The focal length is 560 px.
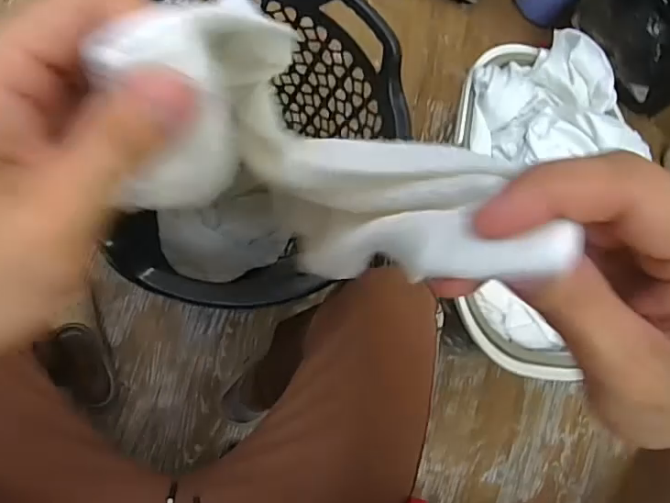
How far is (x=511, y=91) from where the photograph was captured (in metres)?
0.70

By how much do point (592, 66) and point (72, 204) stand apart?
2.697 ft

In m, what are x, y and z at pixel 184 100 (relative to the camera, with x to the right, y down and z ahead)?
(-0.039, -0.040, 0.141)

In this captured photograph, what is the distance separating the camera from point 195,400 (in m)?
0.91

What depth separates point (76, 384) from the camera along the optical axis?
28.78 inches

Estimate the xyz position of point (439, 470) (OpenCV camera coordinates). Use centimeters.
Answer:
(21.7, 42.5, 103.0)

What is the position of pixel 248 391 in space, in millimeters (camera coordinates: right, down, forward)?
(-133, 225, 874)

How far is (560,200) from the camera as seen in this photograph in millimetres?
133

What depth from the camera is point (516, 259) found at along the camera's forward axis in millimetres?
141

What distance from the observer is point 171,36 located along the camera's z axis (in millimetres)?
134

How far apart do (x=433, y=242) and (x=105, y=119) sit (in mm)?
97

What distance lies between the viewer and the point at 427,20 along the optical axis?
123.1 centimetres

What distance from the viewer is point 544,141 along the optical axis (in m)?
0.66

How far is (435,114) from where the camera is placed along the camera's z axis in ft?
3.92
